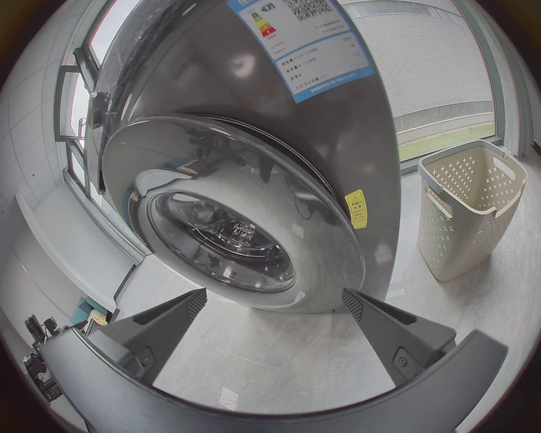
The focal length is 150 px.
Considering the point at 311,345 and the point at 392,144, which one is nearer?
the point at 392,144

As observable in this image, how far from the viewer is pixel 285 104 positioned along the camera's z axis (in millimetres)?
99

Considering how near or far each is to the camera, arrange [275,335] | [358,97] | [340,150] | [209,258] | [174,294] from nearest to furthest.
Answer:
[358,97], [340,150], [209,258], [275,335], [174,294]

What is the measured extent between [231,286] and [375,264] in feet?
1.122

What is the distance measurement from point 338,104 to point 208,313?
40.41 inches

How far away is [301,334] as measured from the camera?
0.450m

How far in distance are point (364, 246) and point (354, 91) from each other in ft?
0.607

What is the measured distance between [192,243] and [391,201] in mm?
413

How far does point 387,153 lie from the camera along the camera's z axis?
0.102m

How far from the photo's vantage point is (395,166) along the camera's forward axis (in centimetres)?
10.7

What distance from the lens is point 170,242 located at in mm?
310

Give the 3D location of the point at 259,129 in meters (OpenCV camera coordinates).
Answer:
(-0.011, -0.076, 0.118)

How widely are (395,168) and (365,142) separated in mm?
42

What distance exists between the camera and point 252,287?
360 mm

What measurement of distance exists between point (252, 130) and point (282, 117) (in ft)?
0.097

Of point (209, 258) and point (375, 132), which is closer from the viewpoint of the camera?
point (375, 132)

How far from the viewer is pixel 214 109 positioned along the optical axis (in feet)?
0.361

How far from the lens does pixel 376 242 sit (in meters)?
0.172

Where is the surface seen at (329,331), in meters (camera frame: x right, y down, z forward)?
(0.206, 0.405, 0.412)

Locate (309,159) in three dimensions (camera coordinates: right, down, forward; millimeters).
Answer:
(35, -51, 127)

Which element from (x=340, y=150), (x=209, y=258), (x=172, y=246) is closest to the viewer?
(x=340, y=150)

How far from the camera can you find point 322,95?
88 mm

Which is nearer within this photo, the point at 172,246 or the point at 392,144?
the point at 392,144
